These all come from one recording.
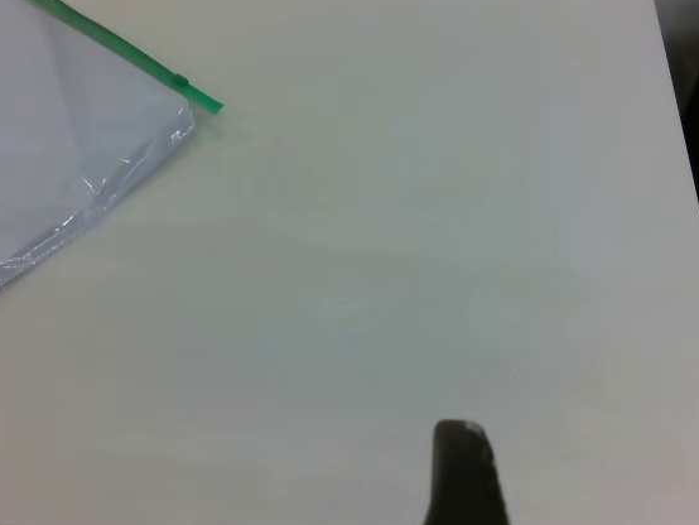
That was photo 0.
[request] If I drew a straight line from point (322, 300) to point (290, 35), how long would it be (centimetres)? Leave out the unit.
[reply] 24.1
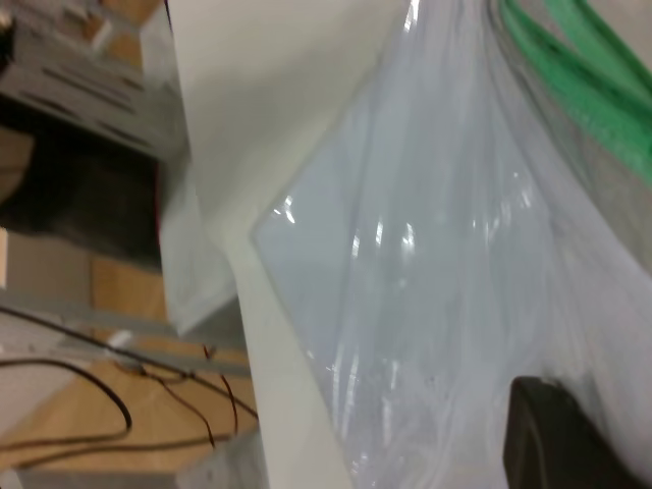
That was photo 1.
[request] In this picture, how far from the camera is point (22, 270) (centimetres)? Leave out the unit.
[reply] 179.5
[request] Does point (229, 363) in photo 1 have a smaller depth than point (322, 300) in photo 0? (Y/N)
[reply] N
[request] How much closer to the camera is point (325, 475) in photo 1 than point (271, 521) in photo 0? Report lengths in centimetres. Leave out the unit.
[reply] 11.4
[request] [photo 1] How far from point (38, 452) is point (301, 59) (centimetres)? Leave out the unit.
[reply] 205.9
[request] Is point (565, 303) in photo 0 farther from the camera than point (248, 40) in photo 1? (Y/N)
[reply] Y
